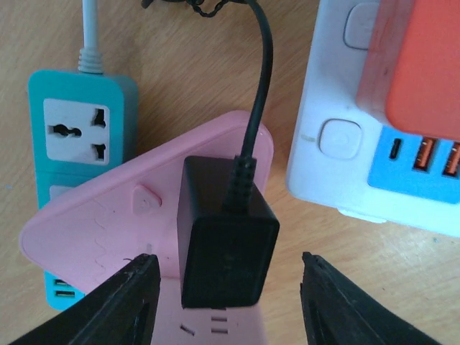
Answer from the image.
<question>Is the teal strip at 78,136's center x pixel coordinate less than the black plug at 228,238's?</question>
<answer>yes</answer>
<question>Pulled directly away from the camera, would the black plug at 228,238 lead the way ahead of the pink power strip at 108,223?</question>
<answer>no</answer>
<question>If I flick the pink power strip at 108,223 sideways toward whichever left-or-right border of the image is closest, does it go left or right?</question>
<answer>left</answer>
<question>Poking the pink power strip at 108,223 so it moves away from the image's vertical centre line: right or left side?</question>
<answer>right</answer>
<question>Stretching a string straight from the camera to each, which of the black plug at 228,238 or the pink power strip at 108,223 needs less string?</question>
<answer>the black plug</answer>
